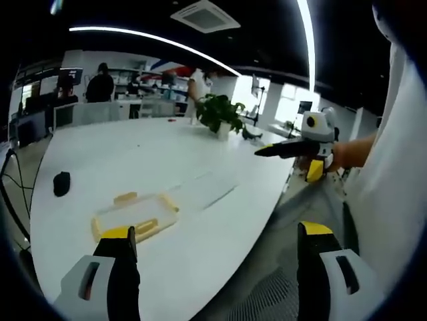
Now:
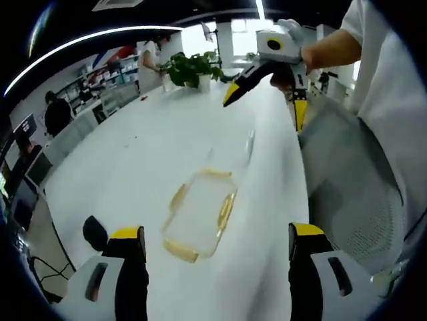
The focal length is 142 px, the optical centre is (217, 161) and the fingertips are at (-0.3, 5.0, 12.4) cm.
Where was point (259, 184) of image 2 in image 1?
[196, 231]
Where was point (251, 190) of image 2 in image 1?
[184, 231]
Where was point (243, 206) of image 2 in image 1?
[166, 238]
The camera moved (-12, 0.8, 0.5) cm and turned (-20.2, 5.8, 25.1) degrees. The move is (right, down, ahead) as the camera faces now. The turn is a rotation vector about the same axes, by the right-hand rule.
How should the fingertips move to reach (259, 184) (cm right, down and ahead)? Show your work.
Same point in image 1: (196, 231)
Lens distortion: small
Without the rotation = (196, 231) rotated by (20.2, -5.8, -25.1) degrees = (203, 183)
Shift in x = 203 - 259 = -56 px
Pixels from centre = 203 - 217 = -14 px
Depth = (focal length · move right - pixels from centre · move ahead) / shift = (142 · (-12) - (-14) · 0.5) / (-56) = (-1704 - (-7)) / (-56) = -1697 / (-56) = 30.3 cm
Right of the camera ≈ 9.5 cm
Down from the camera ≈ 5.1 cm
Offset = (right, down, depth) - fingertips = (9.5, 5.1, 30.3) - (-0.3, 5.0, 12.4) = (9.8, 0.1, 17.9) cm
Between the fingers? no
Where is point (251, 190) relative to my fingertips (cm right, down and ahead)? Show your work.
Same point in image 1: (184, 231)
Lens distortion: large, but it mostly cancels out here
Without the rotation = (184, 231) rotated by (20.2, -5.8, -25.1) degrees = (193, 187)
Shift in x = 193 - 251 = -58 px
Pixels from centre = 193 - 217 = -24 px
Depth = (focal length · move right - pixels from centre · move ahead) / shift = (142 · (-12) - (-24) · 0.5) / (-58) = (-1704 - (-12)) / (-58) = -1692 / (-58) = 29.2 cm
Right of the camera ≈ 7.3 cm
Down from the camera ≈ 6.2 cm
Offset = (right, down, depth) - fingertips = (7.3, 6.2, 29.2) - (-0.3, 5.0, 12.4) = (7.6, 1.2, 16.8) cm
Between the fingers? no
